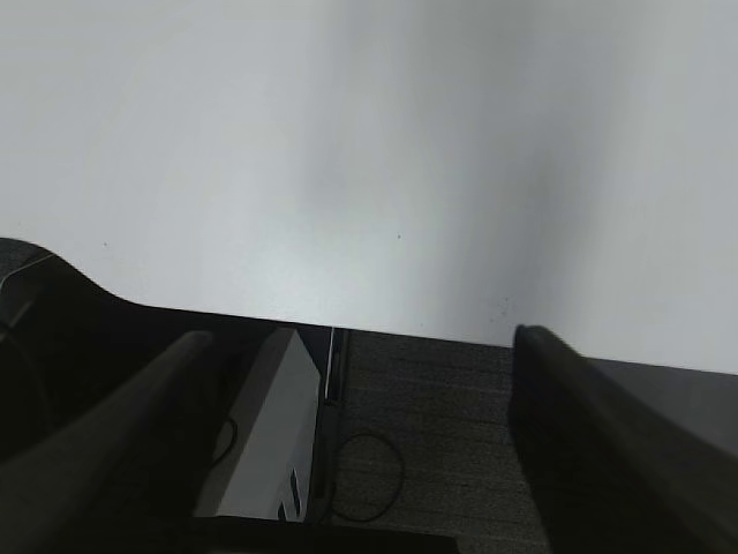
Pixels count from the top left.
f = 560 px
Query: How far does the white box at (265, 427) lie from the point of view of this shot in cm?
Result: Seen from the camera, the white box at (265, 427) lies at a depth of 68.9cm.
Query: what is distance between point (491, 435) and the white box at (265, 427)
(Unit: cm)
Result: As the crow flies, point (491, 435) to the white box at (265, 427) is 45.6cm.
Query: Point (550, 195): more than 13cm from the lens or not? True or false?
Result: True
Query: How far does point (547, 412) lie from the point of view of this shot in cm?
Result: Point (547, 412) sits 10.1cm from the camera.
